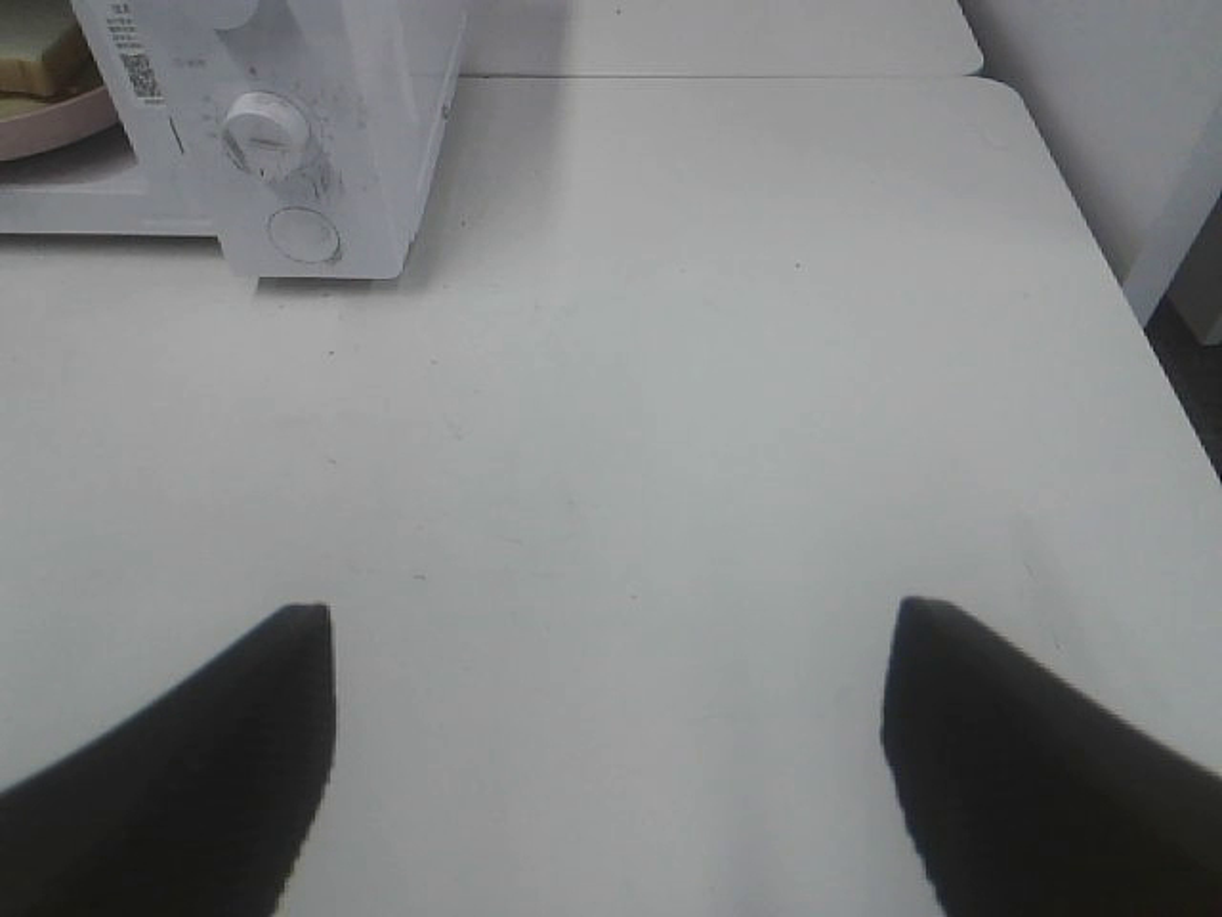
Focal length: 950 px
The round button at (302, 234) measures 3.4 cm across.
